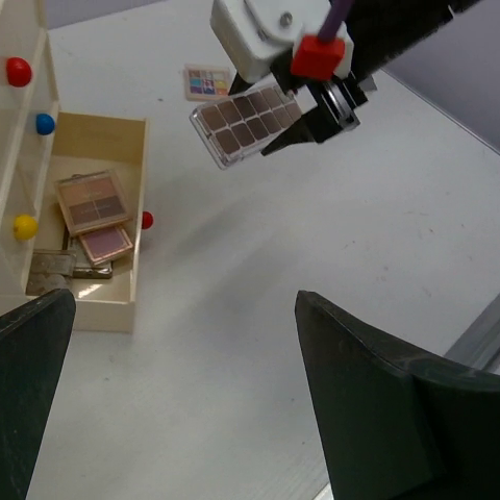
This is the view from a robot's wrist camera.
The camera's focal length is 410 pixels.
Sideways, where's the blue knob located at x=44, y=120 compared to the fingertips?

13.1cm left

Quick one: depth of the blue knob located at x=44, y=120?

about 35.8cm

Does the red knob located at x=19, y=70 appear on the left or right relative to the tool tip?

left

